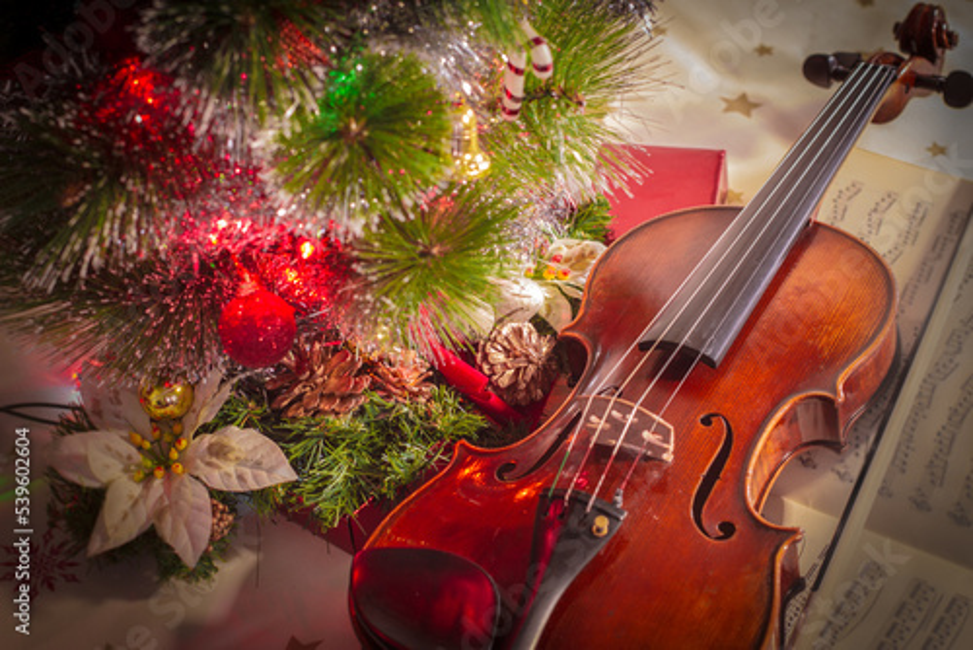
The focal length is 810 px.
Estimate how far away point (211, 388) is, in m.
0.416
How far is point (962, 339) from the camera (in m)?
0.514
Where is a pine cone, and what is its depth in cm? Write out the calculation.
Location: (320, 380)
Opposite edges: (271, 390), (368, 376)
Span in pixels = sqrt((368 - 271)^2 + (390 - 376)^2) = 98 px
True span: about 5.3 cm
Depth = focal length * true span / span in pixels = 810 * 5.3 / 98 = 43.8 cm
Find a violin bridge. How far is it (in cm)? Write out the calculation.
Location: (629, 429)
Opposite edges: (588, 409), (672, 448)
Span in pixels = sqrt((672 - 588)^2 + (448 - 409)^2) = 93 px
True span: about 4.3 cm
Depth = focal length * true span / span in pixels = 810 * 4.3 / 93 = 37.5 cm
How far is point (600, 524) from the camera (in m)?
0.341
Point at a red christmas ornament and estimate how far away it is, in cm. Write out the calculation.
Location: (257, 327)
Opposite edges: (252, 283), (261, 366)
Span in pixels = sqrt((261 - 252)^2 + (366 - 283)^2) = 83 px
True span: about 3.8 cm
Depth = focal length * true span / span in pixels = 810 * 3.8 / 83 = 37.1 cm
